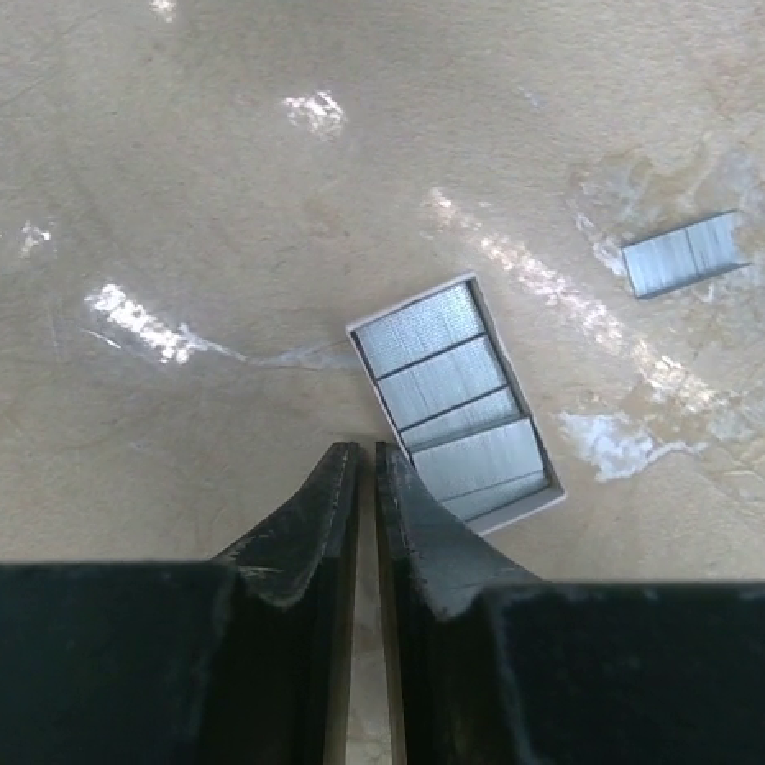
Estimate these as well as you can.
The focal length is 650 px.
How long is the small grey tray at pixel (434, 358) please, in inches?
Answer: around 2.3 in
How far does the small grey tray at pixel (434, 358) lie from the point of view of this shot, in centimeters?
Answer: Depth: 14.8 cm.
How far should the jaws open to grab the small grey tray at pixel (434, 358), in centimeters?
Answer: The small grey tray at pixel (434, 358): about 3.0 cm.
